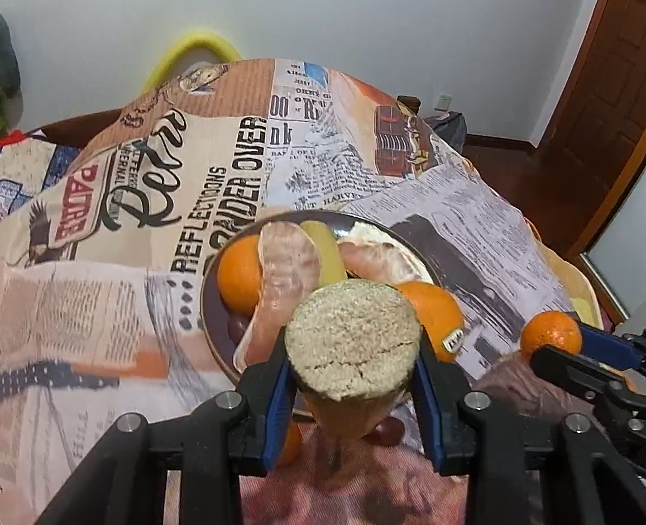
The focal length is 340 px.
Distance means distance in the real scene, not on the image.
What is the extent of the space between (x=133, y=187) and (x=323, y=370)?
1.239 feet

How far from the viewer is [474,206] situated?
399 millimetres

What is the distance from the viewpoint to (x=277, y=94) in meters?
0.55

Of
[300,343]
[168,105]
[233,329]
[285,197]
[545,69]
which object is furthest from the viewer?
[545,69]

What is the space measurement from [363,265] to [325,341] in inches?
7.52

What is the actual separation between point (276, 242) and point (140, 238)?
0.16 metres

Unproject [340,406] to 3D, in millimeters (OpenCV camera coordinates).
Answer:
(5, 43, 97)

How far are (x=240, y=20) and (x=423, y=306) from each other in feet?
4.61

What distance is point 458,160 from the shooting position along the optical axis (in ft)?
1.77

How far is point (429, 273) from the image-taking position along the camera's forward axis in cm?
27.0

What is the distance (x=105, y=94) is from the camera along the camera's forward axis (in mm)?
1131

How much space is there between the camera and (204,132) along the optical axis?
470 millimetres

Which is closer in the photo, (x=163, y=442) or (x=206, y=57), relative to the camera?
(x=163, y=442)

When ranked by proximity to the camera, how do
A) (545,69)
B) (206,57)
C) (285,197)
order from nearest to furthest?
(285,197), (206,57), (545,69)

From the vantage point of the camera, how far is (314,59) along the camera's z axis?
132.8 cm

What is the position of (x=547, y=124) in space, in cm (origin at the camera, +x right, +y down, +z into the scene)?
(149.8, -93.1, 182.0)

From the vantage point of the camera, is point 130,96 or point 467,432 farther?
point 130,96

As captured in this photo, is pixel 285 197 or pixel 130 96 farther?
pixel 130 96

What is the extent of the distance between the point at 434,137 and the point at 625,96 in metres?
1.72

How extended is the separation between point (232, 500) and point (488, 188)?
20.67 inches

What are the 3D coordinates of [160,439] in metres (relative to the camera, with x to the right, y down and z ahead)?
(-0.039, 0.041, 0.067)

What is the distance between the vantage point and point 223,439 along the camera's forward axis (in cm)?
6.7

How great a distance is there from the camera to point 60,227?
11.31 inches
